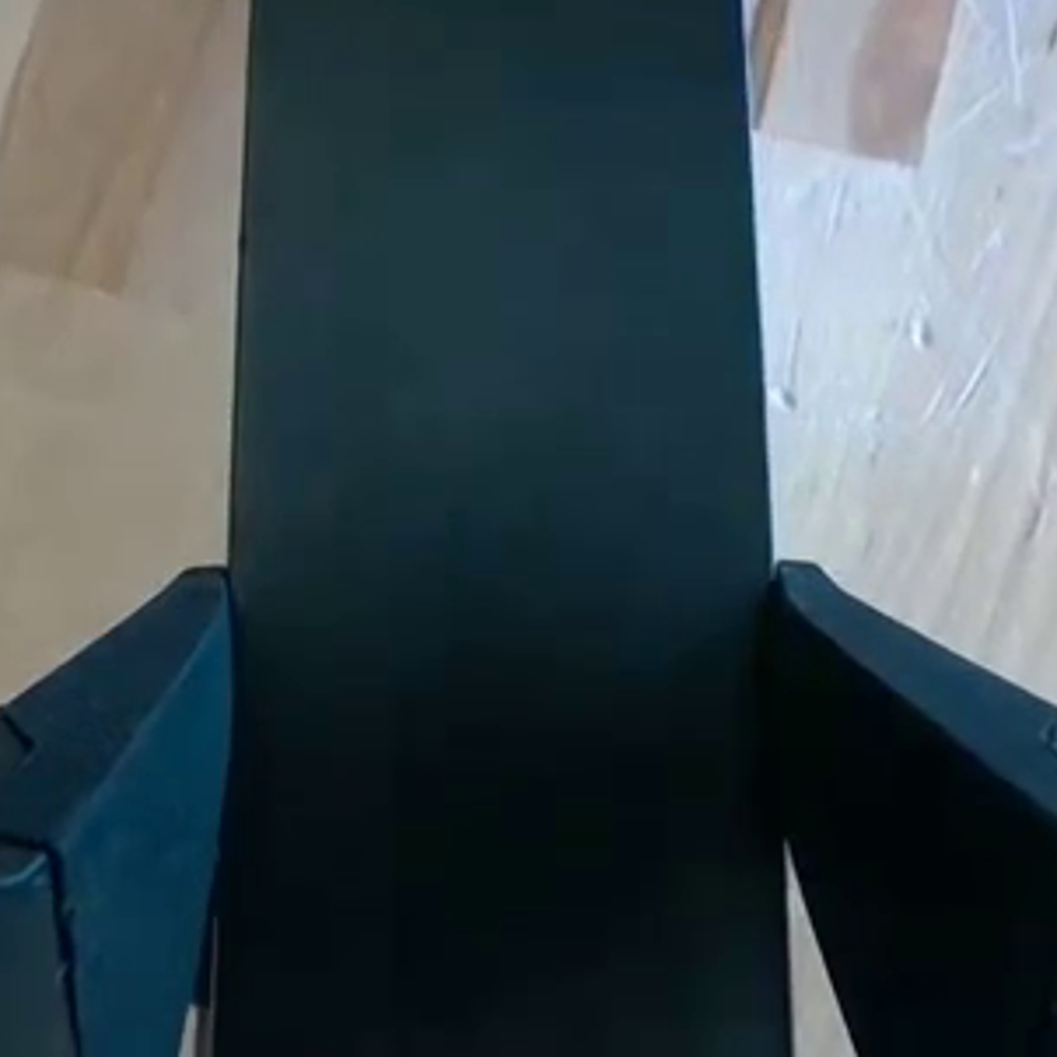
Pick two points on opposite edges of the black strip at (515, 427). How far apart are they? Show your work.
True size ≈ 4.6 cm
Edges: (239, 427), (761, 427)
Apparent size = 761 − 239 = 522 px
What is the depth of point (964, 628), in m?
0.145
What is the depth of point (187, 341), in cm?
16.2
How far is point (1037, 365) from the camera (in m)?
0.150
